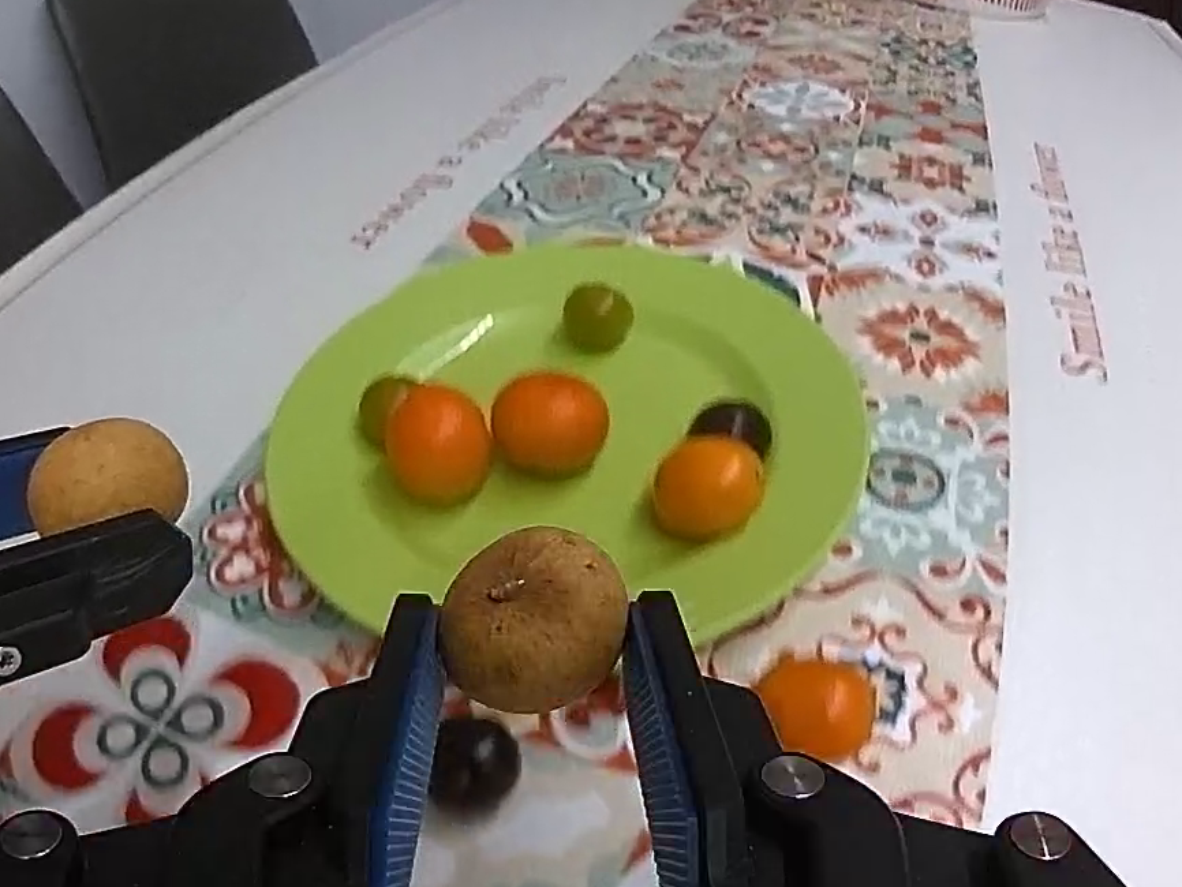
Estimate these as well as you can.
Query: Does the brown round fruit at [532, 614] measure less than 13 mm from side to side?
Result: no
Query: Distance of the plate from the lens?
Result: around 293 mm
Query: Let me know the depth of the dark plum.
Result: around 203 mm
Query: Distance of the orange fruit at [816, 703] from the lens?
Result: around 200 mm
